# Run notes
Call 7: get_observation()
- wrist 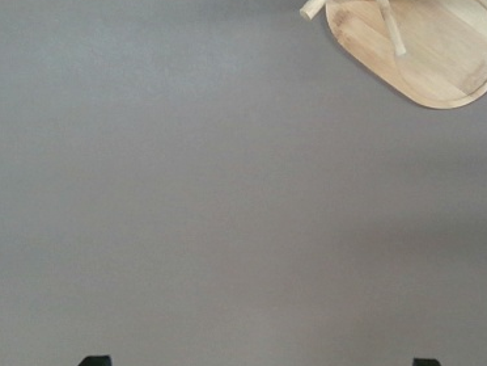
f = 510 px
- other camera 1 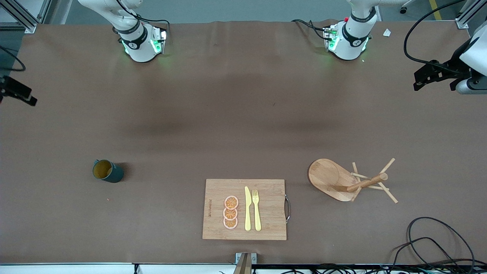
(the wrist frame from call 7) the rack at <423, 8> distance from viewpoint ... 55 cm
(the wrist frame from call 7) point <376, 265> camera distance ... 62 cm
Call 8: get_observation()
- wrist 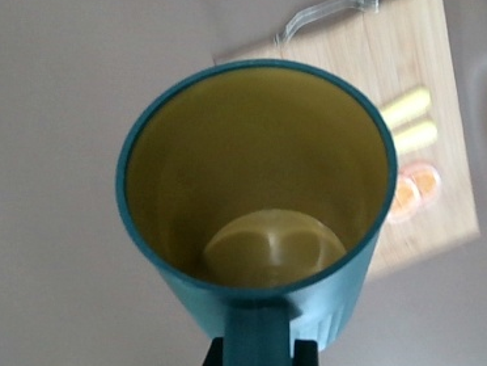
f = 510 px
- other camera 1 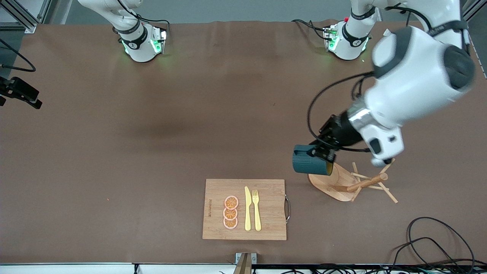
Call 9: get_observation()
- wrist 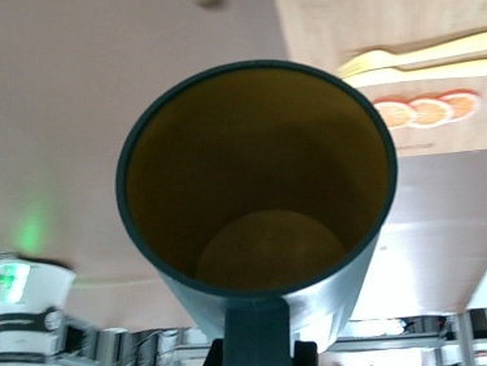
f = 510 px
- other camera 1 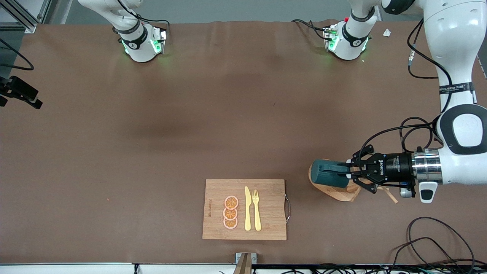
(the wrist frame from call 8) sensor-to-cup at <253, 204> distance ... 20 cm
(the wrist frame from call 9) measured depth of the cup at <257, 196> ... 20 cm
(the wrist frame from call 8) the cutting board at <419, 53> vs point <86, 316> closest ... the cutting board at <419, 53>
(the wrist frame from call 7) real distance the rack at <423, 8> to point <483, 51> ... 8 cm
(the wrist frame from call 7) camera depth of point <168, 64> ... 61 cm
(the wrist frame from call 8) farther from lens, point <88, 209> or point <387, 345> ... point <387, 345>
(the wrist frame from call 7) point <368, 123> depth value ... 59 cm
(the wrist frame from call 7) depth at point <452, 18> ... 55 cm
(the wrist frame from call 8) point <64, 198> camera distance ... 58 cm
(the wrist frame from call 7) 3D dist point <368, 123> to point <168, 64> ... 25 cm
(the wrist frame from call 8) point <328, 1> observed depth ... 50 cm
